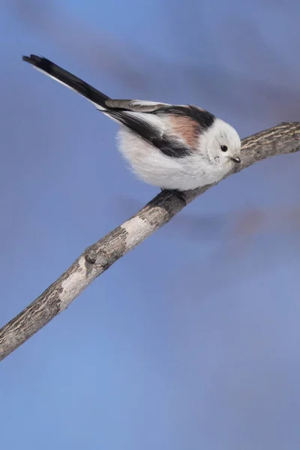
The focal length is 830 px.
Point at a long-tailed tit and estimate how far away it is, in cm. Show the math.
Position in the image: (161, 136)
Opposite edges: (23, 59), (230, 170)
Apparent size = sqrt((230 - 23)^2 + (170 - 59)^2) = 235 px
Real size ≈ 14.0 cm
Depth = focal length * real size / apparent size = 830 * 14.0 / 235 = 49.4 cm
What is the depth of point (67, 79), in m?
0.497
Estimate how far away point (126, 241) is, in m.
0.481
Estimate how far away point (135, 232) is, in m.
0.487
